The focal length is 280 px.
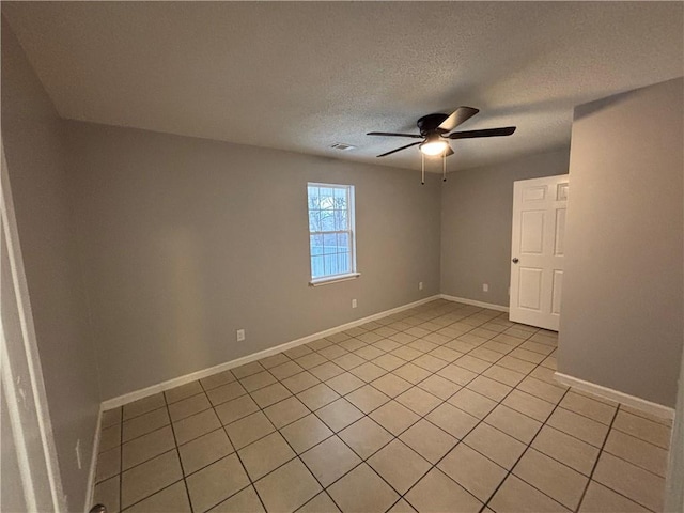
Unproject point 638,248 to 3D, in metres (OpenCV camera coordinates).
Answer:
(2.17, -0.06, 2.06)

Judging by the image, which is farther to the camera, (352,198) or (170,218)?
(352,198)

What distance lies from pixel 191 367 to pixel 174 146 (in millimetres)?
2062

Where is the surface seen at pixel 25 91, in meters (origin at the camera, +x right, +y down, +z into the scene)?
(-1.50, -0.78, 1.33)

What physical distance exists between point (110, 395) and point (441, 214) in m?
5.09

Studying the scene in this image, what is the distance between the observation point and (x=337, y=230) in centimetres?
383

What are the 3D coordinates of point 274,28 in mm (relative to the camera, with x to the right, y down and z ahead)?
(-307, -1031, 1270)

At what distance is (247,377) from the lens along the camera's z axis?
2.75 meters

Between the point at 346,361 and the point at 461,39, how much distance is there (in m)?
2.80

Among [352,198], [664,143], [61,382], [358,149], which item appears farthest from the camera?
[352,198]

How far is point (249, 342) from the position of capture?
3062mm

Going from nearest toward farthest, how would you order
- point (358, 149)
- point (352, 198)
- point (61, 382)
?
point (61, 382), point (358, 149), point (352, 198)

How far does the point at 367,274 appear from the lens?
4129 mm

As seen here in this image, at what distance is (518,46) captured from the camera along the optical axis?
1443mm

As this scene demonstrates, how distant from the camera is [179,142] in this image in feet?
8.33

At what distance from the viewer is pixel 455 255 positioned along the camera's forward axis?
16.6ft

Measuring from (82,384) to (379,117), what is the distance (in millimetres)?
2790

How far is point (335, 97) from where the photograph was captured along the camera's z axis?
1.93m

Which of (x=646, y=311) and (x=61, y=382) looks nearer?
(x=61, y=382)

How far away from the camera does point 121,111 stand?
79.8 inches

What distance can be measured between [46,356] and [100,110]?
5.61 feet

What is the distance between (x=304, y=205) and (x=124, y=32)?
2.20 meters
